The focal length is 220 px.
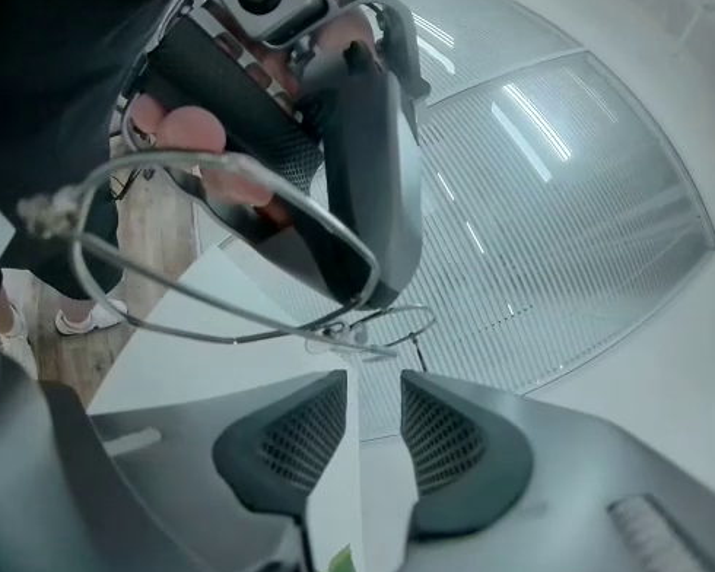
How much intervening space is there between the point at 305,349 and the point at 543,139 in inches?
40.05

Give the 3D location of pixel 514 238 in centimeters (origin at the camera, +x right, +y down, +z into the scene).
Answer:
(46.7, -13.3, 56.2)

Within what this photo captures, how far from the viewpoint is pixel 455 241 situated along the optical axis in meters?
0.63

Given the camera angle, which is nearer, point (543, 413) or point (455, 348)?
point (543, 413)

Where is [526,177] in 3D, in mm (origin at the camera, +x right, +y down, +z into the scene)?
(532, -334, 539)

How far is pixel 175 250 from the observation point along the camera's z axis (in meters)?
1.15

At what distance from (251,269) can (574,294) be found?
119.1 cm

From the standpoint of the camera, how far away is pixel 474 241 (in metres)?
0.61

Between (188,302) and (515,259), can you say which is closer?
(188,302)

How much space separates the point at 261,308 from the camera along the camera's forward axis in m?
0.54

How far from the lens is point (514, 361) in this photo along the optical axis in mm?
563

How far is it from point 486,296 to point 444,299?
0.13 meters

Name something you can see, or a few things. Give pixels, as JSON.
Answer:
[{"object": "thin wire-framed glasses", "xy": [331, 315]}]

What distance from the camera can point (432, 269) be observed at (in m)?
0.66

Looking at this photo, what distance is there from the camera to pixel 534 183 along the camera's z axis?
52.9 cm

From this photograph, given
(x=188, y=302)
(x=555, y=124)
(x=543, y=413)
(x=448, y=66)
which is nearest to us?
(x=543, y=413)

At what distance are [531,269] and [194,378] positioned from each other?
840 mm

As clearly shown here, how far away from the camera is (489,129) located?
1.890ft
